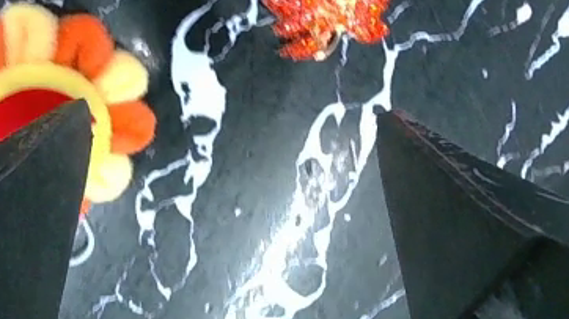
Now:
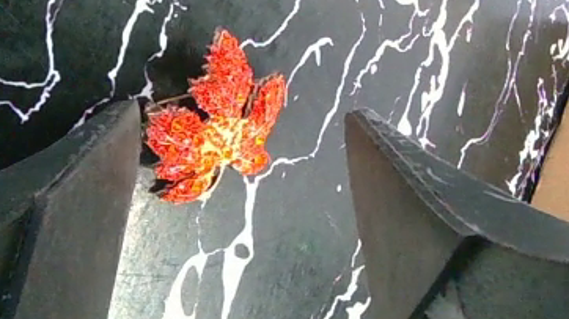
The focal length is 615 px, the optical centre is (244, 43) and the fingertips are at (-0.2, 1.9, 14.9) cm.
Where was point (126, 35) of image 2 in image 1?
out of view
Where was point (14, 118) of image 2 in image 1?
out of view
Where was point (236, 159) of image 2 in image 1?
[352, 26]
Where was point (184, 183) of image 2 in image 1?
[300, 41]
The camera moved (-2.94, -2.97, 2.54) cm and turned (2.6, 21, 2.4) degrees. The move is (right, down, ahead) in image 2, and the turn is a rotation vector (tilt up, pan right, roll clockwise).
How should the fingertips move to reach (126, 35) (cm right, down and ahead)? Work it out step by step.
Match in image 1: out of view, so can't triangulate
Depth ≈ 15.1 cm
Right of the camera = (x - centre x) × depth / focal length = (126 - 244) × 15.1 / 615 = -2.9 cm
Down from the camera = (y - centre y) × depth / focal length = (35 - 43) × 15.1 / 615 = -0.2 cm
Offset = (right, down, depth) - fingertips = (-2.9, -0.2, 15.1) - (-0.2, 1.9, 14.9) = (-2.7, -2.1, 0.2) cm
Would closing now pinch that exact spot? no
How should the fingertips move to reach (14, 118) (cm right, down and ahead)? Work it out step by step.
Match in image 1: out of view, so can't triangulate
Depth ≈ 13.5 cm
Right of the camera = (x - centre x) × depth / focal length = (14 - 244) × 13.5 / 615 = -5.0 cm
Down from the camera = (y - centre y) × depth / focal length = (118 - 43) × 13.5 / 615 = 1.6 cm
Offset = (right, down, depth) - fingertips = (-5.0, 1.6, 13.5) - (-0.2, 1.9, 14.9) = (-4.8, -0.3, -1.4) cm
Would closing now pinch that exact spot? maybe
